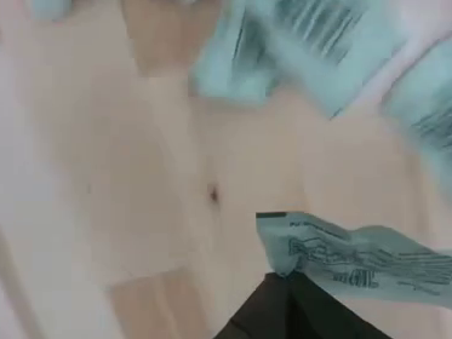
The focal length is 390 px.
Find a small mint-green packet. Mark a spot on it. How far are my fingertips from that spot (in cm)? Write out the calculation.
Where the fingertips would meet: at (285, 287), depth ≈ 10.9 cm
Small mint-green packet: at (236, 74), depth ≈ 12.9 cm
Forward = object depth - fingertip depth = 12.9 - 10.9 = 2.0 cm
Right of the fingertips ≈ -1.4 cm
Down from the fingertips ≈ -6.7 cm
Distance = √(forward² + right² + down²) = √(2.0² + (-1.4)² + (-6.7)²) = 7.1 cm
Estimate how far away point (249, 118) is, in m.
0.139
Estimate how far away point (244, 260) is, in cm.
15.4
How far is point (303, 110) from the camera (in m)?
0.138
